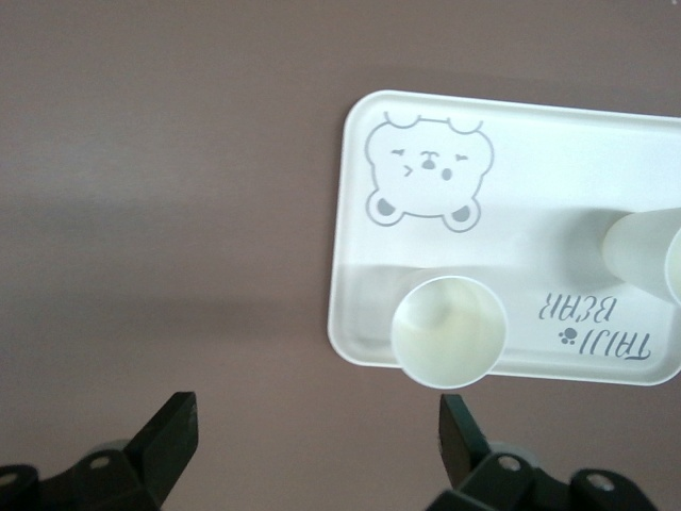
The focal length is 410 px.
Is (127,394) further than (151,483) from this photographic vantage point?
Yes

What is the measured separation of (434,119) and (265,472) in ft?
1.11

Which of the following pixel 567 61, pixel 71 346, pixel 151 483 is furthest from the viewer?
pixel 71 346

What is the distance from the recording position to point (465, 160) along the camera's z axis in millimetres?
332

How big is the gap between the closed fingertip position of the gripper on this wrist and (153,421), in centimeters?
6.3

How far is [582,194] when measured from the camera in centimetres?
33.7

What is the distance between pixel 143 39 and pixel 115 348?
0.26 meters

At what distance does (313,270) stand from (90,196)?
0.19 metres

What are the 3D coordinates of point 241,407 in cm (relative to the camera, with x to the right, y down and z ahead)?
(-9.1, 13.0, 36.4)

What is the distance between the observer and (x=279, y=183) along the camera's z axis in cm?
33.6

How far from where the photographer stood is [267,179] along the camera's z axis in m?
0.34

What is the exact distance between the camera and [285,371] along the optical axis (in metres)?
0.36

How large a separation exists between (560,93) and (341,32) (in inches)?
7.12

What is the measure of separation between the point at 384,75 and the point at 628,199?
0.23 m

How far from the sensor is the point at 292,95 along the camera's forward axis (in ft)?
1.07

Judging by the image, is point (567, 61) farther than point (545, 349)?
No

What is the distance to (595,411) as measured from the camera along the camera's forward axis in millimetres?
367

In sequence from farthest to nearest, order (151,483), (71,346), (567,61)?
1. (71,346)
2. (567,61)
3. (151,483)

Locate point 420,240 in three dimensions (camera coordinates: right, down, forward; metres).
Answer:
(0.064, -0.017, 0.341)

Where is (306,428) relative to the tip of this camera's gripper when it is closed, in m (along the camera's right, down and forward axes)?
(-0.023, 0.088, 0.203)

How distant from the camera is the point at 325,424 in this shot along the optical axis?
14.43 inches

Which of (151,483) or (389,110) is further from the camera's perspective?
(389,110)

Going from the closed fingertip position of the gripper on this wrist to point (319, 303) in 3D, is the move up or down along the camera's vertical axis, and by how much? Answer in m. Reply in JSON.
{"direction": "up", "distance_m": 0.025}

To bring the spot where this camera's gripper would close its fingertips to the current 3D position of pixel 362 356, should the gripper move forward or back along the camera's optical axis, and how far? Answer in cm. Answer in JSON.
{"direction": "forward", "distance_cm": 18.5}

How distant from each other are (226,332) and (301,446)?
124 mm

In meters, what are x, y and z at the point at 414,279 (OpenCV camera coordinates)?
(0.059, 0.016, 0.346)

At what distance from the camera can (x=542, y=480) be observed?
0.10 metres
